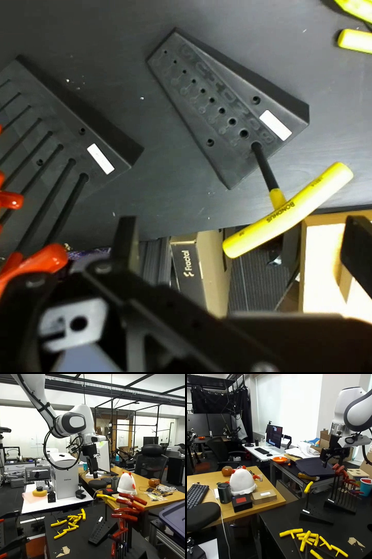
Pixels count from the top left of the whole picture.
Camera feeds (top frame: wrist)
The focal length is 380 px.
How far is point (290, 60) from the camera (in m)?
0.466
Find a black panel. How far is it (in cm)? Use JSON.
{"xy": [219, 126], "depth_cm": 47.4}
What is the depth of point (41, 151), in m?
0.500
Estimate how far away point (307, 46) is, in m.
0.459
